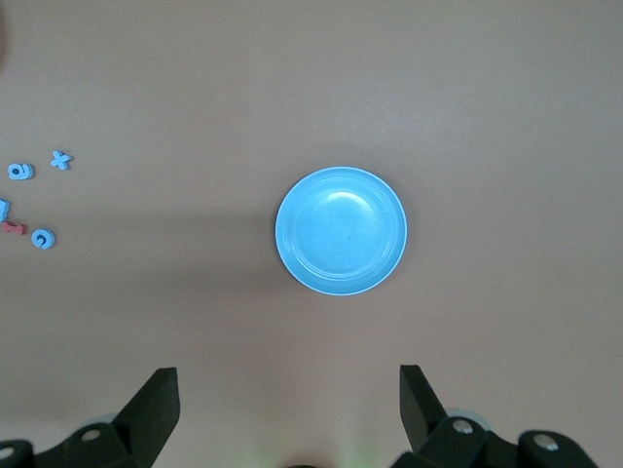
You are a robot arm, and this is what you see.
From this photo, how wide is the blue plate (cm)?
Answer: 19.7
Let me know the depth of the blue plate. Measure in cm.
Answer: 58.7
